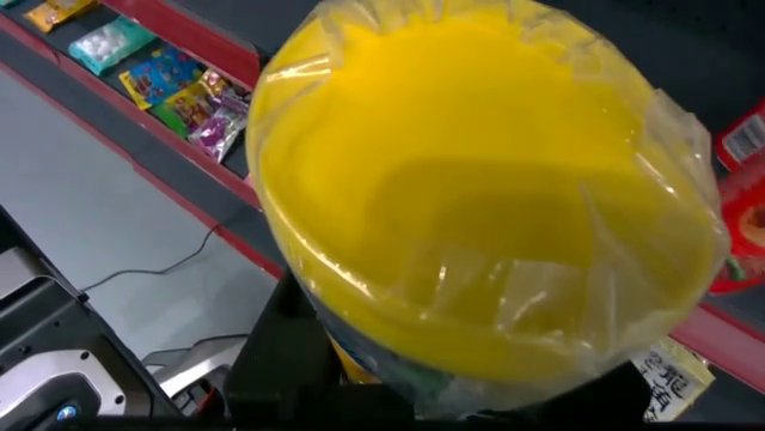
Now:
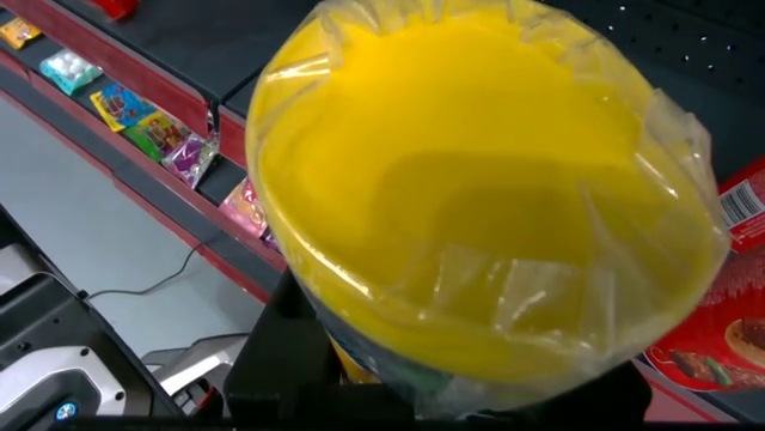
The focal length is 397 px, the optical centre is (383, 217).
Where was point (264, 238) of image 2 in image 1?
hidden
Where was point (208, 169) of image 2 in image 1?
[234, 143]
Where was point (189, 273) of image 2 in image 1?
[207, 254]
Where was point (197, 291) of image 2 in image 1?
[215, 271]
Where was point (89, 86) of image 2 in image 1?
[116, 67]
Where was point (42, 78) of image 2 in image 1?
[71, 60]
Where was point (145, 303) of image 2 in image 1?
[163, 283]
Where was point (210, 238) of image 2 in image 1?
[229, 219]
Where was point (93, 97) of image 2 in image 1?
[122, 76]
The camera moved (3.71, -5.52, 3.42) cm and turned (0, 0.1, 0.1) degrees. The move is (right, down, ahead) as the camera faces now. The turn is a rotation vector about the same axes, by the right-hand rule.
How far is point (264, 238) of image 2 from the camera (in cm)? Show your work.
Same point in image 1: hidden, so can't triangulate
Estimated depth ≈ 75.4 cm
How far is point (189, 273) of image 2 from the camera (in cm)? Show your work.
Same point in image 1: (207, 254)
Lens distortion: small
Corrected for the turn = (207, 254) rotated by (0, -0.1, -0.1) degrees = (206, 254)
Shift in y = 254 - 273 = -19 px
Pixels from centre = 254 - 217 = 37 px
Depth = (focal length · move down - pixels from centre · move ahead) / shift = (397 · (-5.52) - 37 · 3.42) / (-19) = (-2191.44 - 126.54) / (-19) = -2317.98 / (-19) = 122.0 cm
